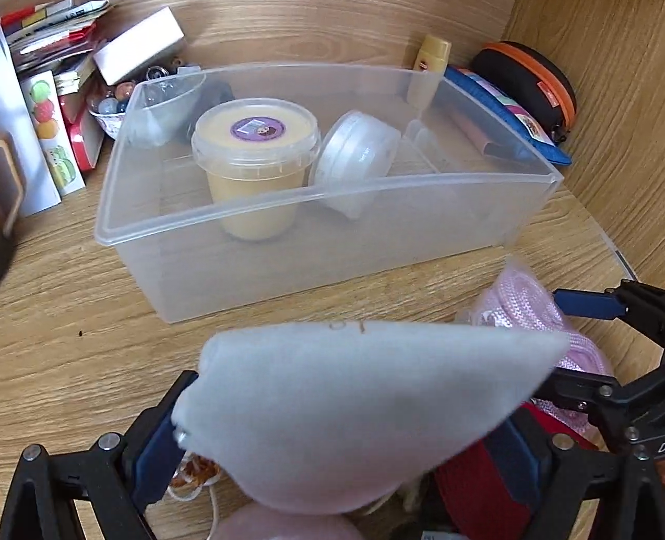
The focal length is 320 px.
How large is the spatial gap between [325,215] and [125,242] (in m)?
0.078

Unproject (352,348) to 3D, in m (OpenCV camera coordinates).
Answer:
(0.004, 0.016, 0.064)

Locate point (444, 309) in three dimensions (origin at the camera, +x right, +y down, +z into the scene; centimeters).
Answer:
(6.8, 2.4, 18.5)

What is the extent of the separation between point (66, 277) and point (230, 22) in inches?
10.81

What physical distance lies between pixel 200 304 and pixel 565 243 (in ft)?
1.044

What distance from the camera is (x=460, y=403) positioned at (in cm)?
6.4

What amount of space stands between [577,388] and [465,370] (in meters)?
0.099

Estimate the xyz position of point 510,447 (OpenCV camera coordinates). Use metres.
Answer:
(0.048, 0.048, 0.067)

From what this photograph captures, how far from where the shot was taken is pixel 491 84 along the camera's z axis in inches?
12.85

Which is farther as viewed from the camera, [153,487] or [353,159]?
[353,159]

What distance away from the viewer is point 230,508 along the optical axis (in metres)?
0.103

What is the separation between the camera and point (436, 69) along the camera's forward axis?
31.7 centimetres

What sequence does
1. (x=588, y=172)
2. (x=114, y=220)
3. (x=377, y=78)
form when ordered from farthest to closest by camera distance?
1. (x=588, y=172)
2. (x=377, y=78)
3. (x=114, y=220)

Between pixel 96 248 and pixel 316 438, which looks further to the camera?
pixel 96 248

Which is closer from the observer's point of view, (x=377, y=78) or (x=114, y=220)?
(x=114, y=220)

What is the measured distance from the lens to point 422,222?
162mm

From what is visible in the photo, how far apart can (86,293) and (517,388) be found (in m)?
0.210

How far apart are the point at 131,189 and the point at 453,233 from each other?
0.589ft

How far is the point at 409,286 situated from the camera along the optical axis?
7.50 inches

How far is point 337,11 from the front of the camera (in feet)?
0.878

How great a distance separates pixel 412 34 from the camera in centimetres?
31.7

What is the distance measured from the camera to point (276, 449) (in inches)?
2.73

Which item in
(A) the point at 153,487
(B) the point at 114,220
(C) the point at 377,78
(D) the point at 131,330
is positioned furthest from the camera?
(C) the point at 377,78
